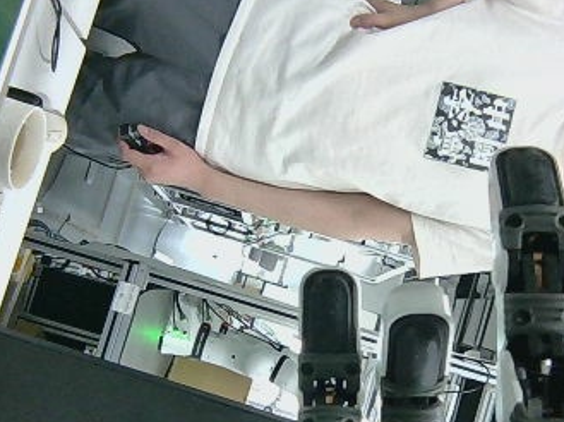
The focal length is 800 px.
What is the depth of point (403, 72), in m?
1.226
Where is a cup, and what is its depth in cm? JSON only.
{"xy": [28, 132], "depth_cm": 79.0}
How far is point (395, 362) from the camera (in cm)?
21.0
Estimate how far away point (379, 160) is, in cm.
125.3
